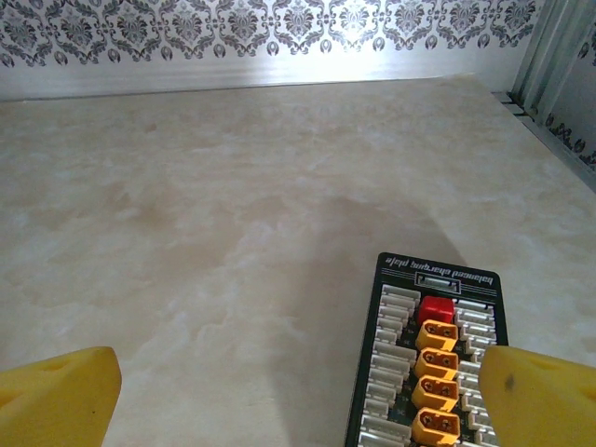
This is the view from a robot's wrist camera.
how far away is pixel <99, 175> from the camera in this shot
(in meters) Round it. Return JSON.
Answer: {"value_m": 0.31}
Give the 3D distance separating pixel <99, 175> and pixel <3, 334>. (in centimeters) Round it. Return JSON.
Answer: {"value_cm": 15}
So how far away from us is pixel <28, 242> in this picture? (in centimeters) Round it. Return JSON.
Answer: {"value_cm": 26}
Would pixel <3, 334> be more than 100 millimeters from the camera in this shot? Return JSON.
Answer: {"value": true}
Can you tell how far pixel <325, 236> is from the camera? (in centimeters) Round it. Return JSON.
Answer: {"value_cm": 25}
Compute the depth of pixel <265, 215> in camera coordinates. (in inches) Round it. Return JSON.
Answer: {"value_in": 11}
